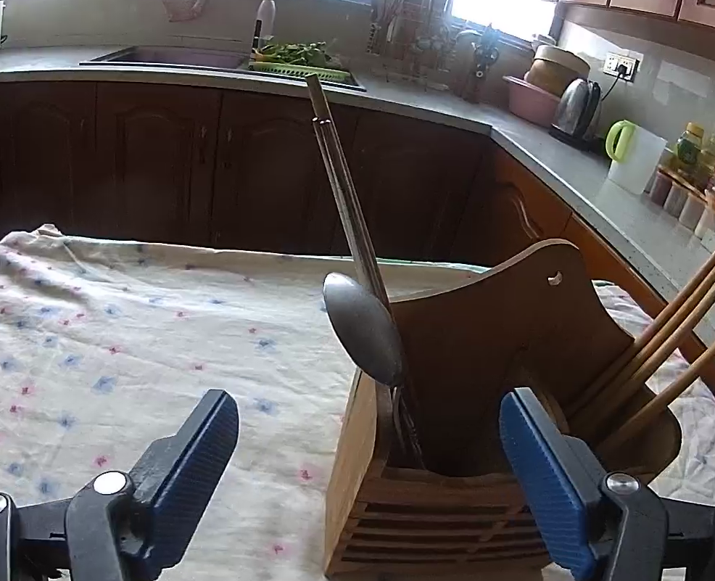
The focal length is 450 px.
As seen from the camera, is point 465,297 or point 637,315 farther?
point 637,315

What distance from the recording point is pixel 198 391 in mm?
295

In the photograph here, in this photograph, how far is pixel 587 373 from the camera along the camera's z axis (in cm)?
20.2

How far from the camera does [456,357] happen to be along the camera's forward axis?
192mm

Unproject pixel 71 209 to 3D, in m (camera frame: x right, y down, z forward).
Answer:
(-0.850, -0.235, 1.119)

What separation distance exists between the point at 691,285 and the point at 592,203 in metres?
0.626

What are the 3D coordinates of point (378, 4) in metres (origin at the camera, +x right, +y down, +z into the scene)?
(0.065, -0.942, 1.264)

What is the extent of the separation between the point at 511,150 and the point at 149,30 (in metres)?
1.309

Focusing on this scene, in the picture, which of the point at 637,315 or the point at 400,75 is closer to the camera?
the point at 637,315

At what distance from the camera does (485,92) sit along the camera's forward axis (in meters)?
1.505

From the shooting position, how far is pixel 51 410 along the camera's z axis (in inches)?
9.61

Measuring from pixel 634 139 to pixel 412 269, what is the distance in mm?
804

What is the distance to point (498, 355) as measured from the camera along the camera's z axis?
193 mm

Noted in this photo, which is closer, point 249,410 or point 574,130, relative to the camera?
point 249,410

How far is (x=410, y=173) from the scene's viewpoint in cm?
119.1

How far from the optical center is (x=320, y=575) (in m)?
0.209

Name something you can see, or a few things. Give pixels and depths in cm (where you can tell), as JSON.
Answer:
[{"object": "flowered cloth", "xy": [61, 381], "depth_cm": 26.5}, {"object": "wooden utensil holder", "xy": [458, 455]}, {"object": "metal spoon", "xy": [363, 334], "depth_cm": 11.6}, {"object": "long-handled utensil", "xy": [347, 194]}]

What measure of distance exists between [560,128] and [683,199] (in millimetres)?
535
